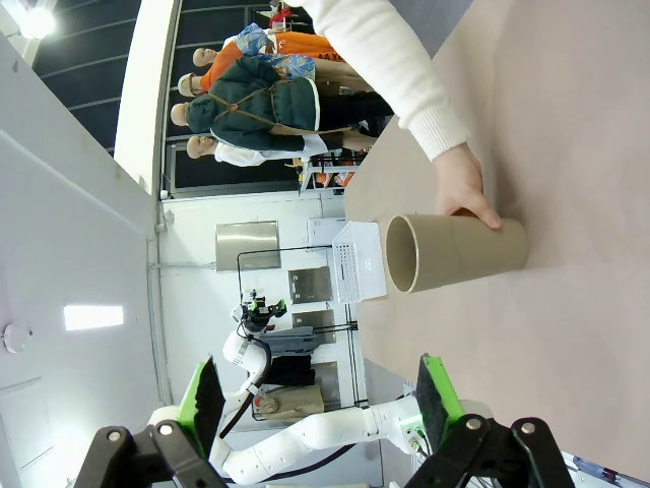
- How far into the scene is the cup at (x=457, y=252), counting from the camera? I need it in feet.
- Maybe 1.2 ft.
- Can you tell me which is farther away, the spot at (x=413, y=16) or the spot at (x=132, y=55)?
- Looks like the spot at (x=132, y=55).
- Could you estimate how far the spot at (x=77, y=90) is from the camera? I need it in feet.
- Its depth is about 11.7 ft.
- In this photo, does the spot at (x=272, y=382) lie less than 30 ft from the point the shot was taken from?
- Yes
